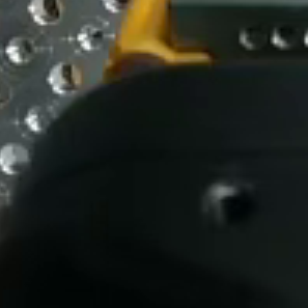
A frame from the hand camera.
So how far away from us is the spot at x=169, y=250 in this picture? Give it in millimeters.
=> Maybe 76 millimeters.
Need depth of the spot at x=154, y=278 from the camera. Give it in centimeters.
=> It's 7.5 centimeters away.
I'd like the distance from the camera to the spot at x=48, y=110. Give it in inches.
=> Estimated at 10.8 inches.
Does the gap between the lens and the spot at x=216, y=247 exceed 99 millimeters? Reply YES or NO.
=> NO
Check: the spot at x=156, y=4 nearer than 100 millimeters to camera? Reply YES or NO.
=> NO
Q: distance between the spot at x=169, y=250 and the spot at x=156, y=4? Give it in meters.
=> They're about 0.058 meters apart.
